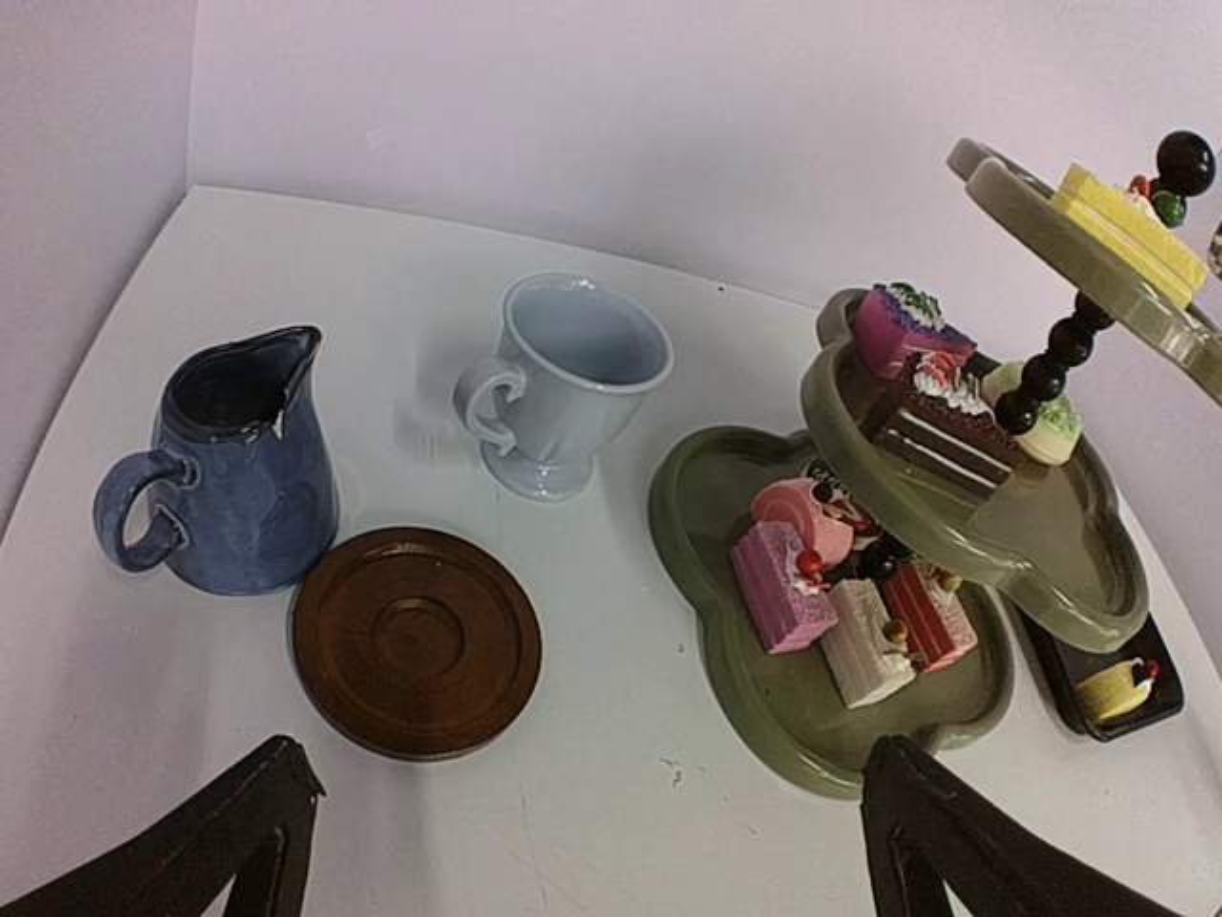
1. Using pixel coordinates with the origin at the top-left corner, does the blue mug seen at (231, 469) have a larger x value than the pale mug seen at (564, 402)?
no
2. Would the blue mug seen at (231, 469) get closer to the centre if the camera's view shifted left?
yes
